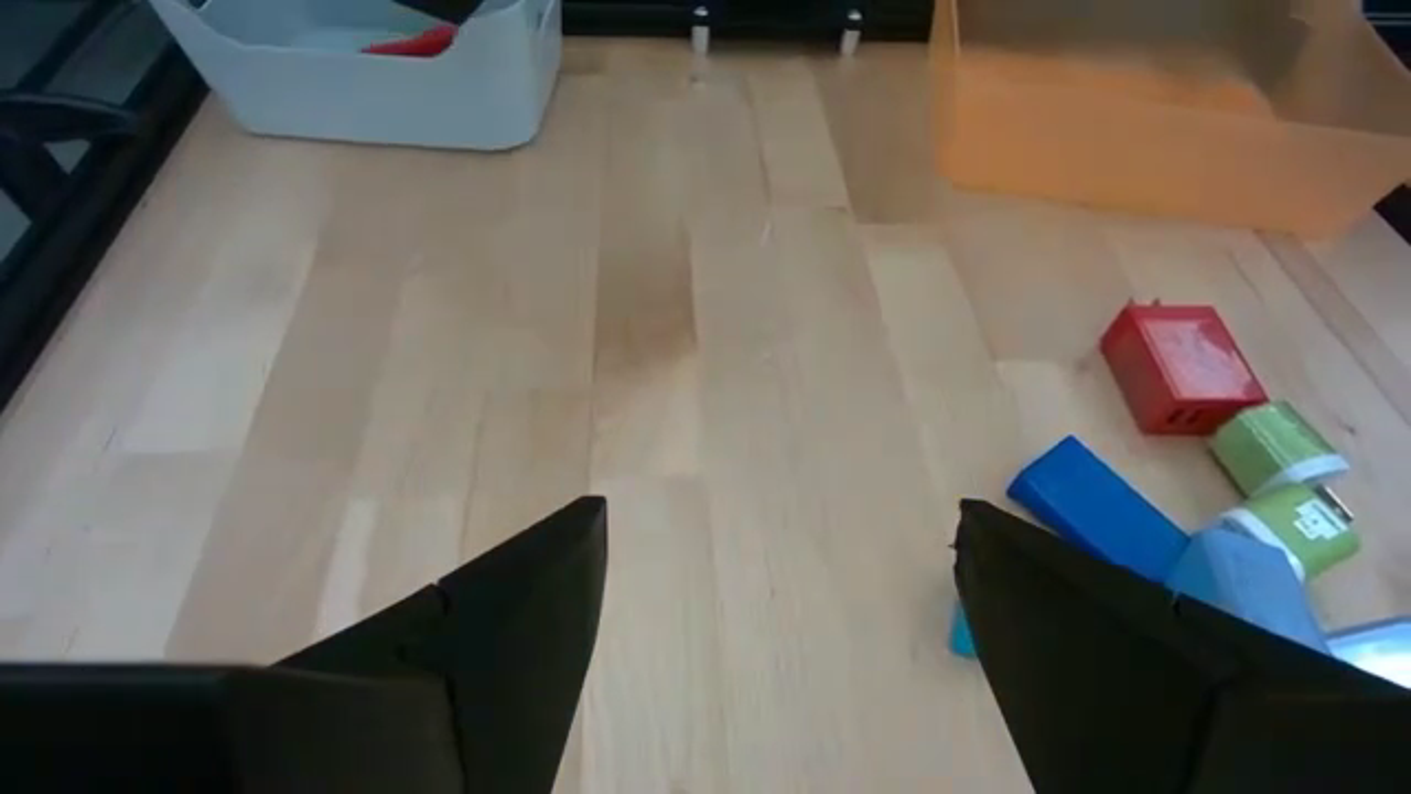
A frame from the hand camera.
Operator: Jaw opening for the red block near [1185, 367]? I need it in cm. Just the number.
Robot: 5.3
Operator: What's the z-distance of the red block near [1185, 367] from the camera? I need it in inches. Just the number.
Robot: 12.1
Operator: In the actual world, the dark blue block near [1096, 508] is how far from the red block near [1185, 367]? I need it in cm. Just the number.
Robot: 8.6
